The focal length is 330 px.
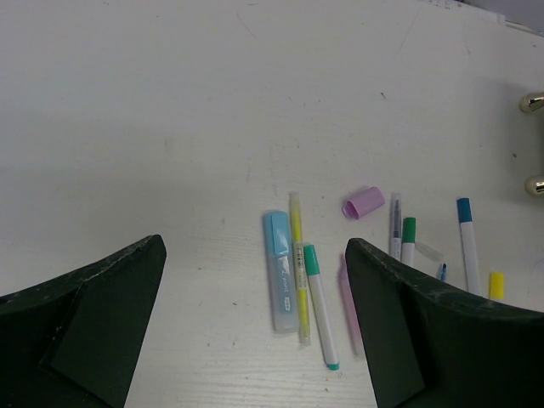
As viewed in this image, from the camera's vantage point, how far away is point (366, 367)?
33.4cm

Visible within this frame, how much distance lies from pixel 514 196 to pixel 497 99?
14.3 cm

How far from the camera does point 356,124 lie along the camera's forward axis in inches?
15.74

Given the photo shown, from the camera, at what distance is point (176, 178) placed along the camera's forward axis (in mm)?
334

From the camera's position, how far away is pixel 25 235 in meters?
0.290

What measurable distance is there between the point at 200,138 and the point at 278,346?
0.223 metres

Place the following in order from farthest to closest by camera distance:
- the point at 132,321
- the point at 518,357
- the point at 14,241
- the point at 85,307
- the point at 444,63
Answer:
the point at 444,63 → the point at 14,241 → the point at 132,321 → the point at 85,307 → the point at 518,357

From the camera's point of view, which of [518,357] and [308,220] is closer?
[518,357]

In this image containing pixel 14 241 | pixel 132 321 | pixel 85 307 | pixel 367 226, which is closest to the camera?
pixel 85 307

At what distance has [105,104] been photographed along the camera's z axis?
334 mm

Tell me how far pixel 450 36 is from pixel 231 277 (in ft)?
1.505

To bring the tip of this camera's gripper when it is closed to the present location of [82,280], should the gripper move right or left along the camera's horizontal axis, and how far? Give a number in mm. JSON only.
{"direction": "left", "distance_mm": 46}

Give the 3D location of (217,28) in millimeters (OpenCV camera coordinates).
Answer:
(-56, -208, 386)

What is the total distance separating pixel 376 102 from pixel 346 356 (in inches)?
11.74

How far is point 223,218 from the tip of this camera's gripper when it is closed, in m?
0.190

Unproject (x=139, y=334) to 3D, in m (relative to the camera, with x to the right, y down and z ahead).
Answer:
(-0.047, 0.048, 0.124)

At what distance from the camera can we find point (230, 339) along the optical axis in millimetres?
311

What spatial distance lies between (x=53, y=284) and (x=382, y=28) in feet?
1.616

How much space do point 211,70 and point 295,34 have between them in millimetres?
121

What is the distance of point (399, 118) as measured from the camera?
0.418 metres

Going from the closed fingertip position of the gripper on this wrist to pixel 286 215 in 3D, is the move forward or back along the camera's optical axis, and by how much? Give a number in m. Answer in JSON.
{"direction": "forward", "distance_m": 0.193}

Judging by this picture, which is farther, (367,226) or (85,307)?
(367,226)

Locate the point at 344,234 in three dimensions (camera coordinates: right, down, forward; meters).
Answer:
(0.086, 0.029, 0.363)

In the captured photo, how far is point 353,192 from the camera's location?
0.377m

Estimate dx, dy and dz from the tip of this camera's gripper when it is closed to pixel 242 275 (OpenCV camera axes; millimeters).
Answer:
(-17, 50, 178)

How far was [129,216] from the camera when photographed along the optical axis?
315mm
